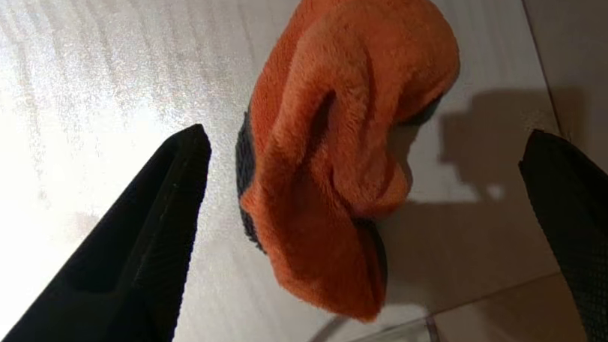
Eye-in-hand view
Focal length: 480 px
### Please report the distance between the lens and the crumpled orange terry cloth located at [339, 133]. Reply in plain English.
Approximately 17.7 centimetres.

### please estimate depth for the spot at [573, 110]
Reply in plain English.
I'd say 23.6 centimetres.

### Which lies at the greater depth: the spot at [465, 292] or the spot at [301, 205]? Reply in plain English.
The spot at [465, 292], I'd say.

